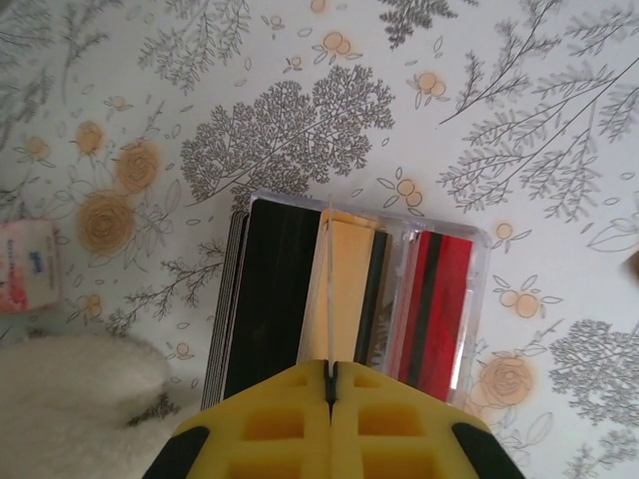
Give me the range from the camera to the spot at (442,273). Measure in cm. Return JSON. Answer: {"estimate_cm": 17.9}
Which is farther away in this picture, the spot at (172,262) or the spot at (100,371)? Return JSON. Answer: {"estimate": "spot at (172,262)"}
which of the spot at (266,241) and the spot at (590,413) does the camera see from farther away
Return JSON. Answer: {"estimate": "spot at (590,413)"}
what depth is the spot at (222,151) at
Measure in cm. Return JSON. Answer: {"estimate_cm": 23.5}
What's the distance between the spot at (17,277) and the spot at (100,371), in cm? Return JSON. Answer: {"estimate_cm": 7.7}
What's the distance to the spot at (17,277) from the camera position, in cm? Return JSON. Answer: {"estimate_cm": 22.1}
